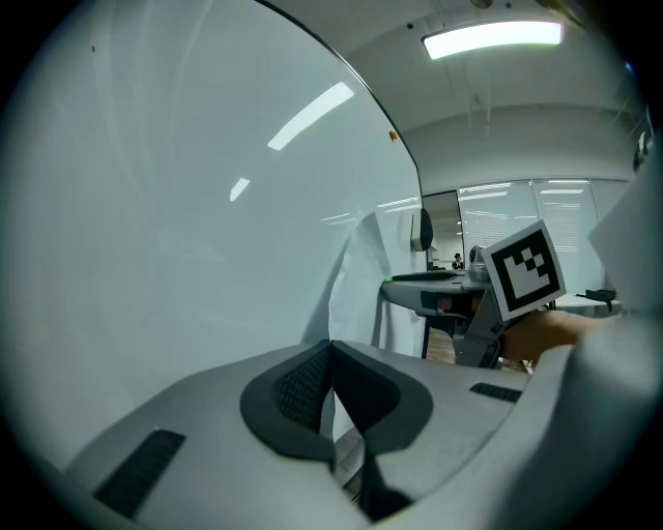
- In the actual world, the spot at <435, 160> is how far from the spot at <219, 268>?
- 307.9cm
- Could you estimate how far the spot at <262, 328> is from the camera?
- 8.6cm
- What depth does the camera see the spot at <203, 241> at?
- 6.4cm
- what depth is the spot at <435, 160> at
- 197.7cm
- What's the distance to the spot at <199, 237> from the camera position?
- 6.2cm
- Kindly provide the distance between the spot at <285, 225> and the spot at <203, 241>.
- 5.1cm
